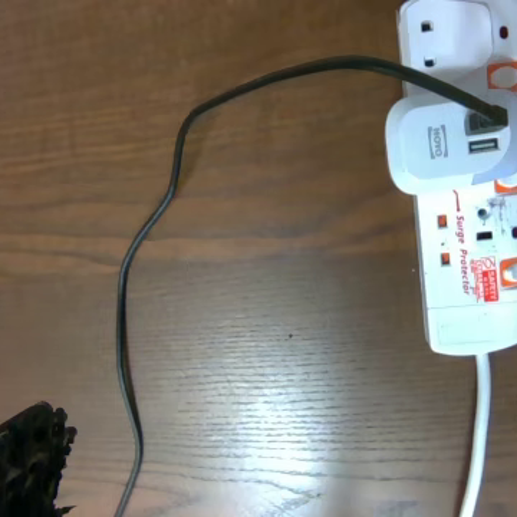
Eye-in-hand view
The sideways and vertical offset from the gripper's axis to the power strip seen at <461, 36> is 9.7 cm to the right and 7.5 cm up.
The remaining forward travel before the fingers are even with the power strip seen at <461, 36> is 20.0 cm.
